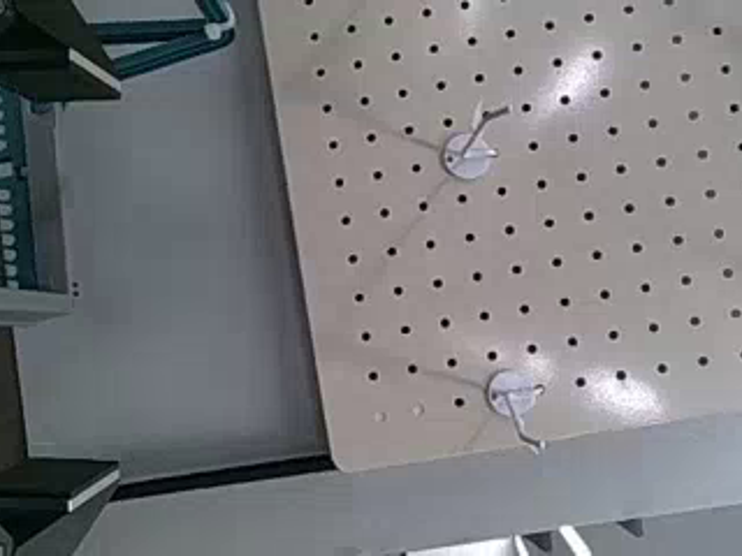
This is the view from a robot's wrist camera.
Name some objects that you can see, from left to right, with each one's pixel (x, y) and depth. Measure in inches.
- white metal hook: [467, 156]; 14.3 in
- white metal hook: [511, 394]; 13.9 in

